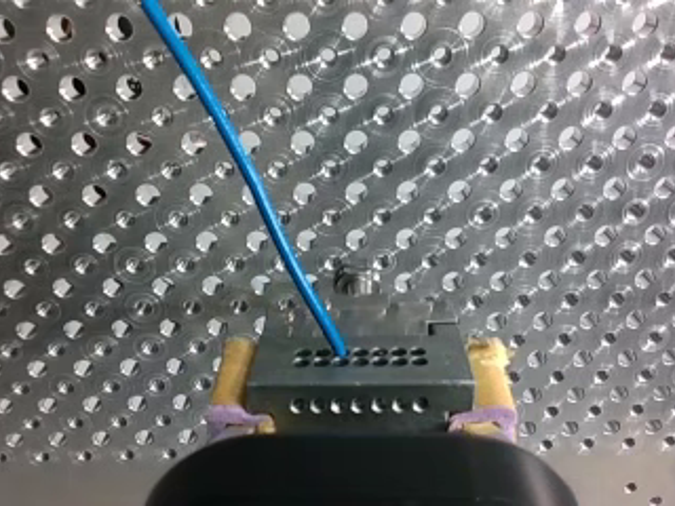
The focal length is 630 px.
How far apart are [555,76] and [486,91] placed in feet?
0.08

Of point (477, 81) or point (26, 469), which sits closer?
point (477, 81)

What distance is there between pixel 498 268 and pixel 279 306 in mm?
93

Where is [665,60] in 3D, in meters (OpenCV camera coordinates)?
(0.116, -0.068, 0.224)

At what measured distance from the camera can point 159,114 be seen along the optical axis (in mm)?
235

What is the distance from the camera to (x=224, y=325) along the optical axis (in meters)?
0.27

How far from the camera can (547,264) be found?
0.26 metres

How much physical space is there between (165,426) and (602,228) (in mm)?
211

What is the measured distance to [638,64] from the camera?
22.5cm

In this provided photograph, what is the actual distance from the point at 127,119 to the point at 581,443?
248 millimetres

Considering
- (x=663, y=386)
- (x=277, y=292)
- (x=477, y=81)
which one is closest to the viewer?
(x=477, y=81)

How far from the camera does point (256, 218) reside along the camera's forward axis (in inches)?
9.81

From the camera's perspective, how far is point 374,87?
8.97 inches

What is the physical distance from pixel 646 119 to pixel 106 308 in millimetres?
225

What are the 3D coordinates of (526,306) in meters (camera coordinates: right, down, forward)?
(0.080, 0.023, 0.268)

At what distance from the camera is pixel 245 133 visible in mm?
235

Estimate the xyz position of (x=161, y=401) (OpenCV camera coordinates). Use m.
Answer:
(-0.080, 0.067, 0.288)

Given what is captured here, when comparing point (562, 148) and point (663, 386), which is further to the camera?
point (663, 386)

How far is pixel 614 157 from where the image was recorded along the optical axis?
0.24m

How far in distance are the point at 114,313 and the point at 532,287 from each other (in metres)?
0.17

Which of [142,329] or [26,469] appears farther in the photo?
[26,469]

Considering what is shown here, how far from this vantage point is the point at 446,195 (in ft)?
0.81

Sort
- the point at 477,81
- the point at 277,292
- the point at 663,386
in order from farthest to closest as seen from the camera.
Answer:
the point at 663,386 > the point at 277,292 > the point at 477,81
